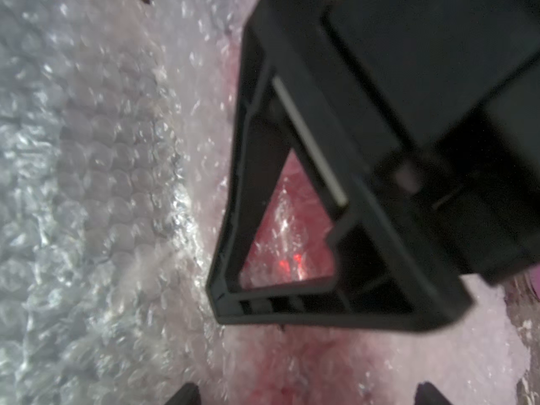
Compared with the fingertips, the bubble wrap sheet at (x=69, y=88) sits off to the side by 4.0 in left.
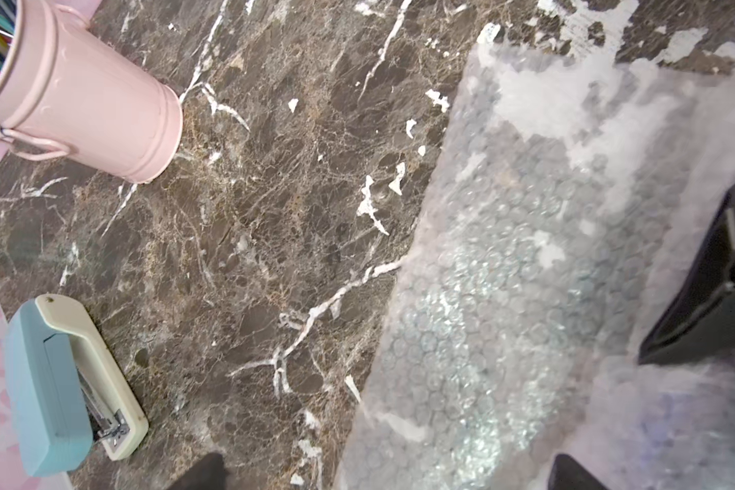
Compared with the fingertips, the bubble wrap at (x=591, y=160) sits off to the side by 4.7 in right.
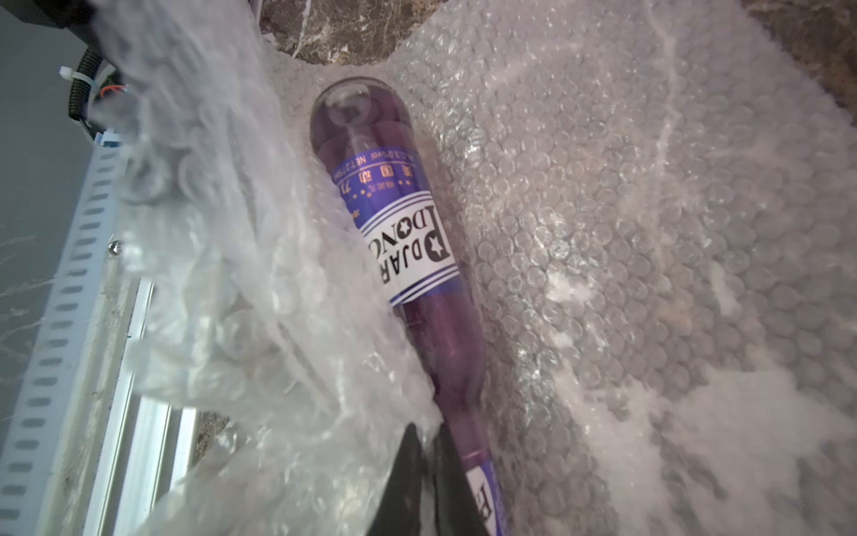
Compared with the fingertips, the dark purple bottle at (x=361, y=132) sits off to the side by 1.2 in left.
